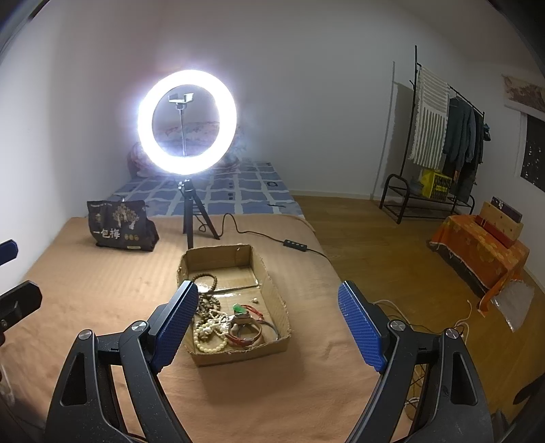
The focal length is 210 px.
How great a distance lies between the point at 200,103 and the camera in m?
1.316

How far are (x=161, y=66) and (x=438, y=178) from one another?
2648 millimetres

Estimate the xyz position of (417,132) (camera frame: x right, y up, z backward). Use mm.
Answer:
(1271, 803, -1320)

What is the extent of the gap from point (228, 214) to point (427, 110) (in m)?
1.876

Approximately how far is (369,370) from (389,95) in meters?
2.202

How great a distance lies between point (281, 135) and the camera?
1.635 m

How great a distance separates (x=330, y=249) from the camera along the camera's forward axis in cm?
121.9

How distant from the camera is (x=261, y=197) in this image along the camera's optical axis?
0.966 m

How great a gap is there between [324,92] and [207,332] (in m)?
1.846

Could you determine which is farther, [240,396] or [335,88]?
[335,88]

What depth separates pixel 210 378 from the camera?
258mm

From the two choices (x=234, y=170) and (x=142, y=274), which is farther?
(x=234, y=170)

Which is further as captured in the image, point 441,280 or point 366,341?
point 441,280

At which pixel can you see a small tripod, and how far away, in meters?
(189, 207), 0.518 meters

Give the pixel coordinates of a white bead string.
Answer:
(207, 329)

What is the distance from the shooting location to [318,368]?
0.939 ft

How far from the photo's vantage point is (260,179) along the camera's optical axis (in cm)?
123.4

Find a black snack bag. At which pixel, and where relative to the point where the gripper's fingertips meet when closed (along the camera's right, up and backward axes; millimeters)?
(119,226), offset (-427, 37, -361)

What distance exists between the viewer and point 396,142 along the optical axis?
174.9cm

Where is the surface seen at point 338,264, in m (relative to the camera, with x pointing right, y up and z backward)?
(0.385, -0.208, -1.097)

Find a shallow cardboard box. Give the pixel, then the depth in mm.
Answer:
(272, 290), 382 mm
